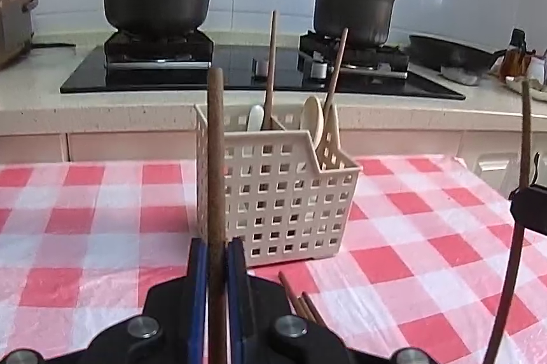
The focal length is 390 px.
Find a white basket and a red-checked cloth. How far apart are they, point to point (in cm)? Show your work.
White basket: pixel (287, 208), depth ≈ 35.6 cm
Red-checked cloth: pixel (47, 254), depth ≈ 38.2 cm
Offset in the image plane ≈ 25.2 cm
Depth offset = 38.2 - 35.6 = 2.6 cm
Distance = √(offset in the image plane² + depth offset²) = √(25.2² + 2.6²) = 25.3 cm
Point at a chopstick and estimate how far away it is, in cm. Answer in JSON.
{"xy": [528, 117], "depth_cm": 14.2}
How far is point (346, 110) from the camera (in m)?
0.60
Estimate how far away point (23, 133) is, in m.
0.53
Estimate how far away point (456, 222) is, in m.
0.46
